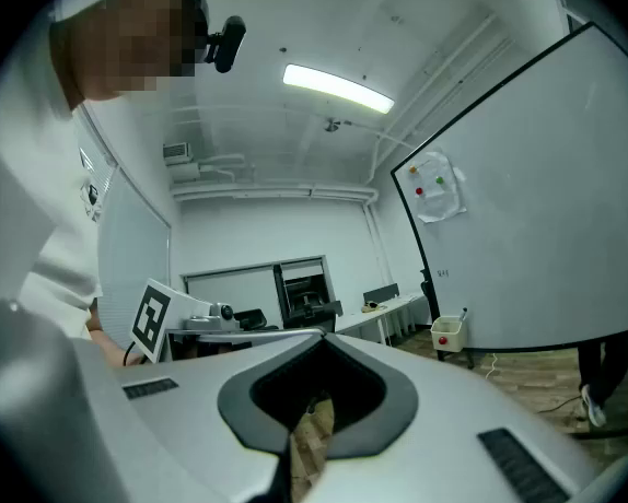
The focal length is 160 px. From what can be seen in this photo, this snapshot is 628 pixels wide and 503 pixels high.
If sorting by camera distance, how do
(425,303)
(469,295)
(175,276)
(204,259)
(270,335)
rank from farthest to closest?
(425,303), (204,259), (175,276), (469,295), (270,335)

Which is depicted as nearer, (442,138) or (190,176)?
(442,138)

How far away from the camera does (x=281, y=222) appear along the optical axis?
2.714m

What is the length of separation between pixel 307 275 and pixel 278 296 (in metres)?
0.613

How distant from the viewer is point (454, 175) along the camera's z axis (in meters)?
0.473

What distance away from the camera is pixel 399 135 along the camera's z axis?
2197 millimetres

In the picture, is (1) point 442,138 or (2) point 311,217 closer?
(1) point 442,138

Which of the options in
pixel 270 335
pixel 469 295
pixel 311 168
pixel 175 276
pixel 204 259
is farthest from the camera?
pixel 311 168

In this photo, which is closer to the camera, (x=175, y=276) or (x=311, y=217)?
(x=175, y=276)

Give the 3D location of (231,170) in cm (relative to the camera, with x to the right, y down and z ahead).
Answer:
(-124.6, -121.7, 222.5)

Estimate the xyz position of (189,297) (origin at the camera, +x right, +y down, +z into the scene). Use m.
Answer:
(-0.127, 0.046, 0.145)

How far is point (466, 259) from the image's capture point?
18.71 inches

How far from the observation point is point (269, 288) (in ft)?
7.980

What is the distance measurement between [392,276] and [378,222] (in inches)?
44.59

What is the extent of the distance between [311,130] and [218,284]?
105.13 inches

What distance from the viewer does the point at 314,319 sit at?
150.9 centimetres

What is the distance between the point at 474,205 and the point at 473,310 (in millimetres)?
397

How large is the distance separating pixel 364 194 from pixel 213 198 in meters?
2.728

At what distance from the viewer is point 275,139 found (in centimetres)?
232.0

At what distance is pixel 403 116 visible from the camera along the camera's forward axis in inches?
79.97

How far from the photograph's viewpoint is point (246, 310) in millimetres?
2242

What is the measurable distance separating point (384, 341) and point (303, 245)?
191.4 centimetres

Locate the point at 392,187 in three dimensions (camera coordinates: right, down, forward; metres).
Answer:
(1.474, -1.234, 2.836)
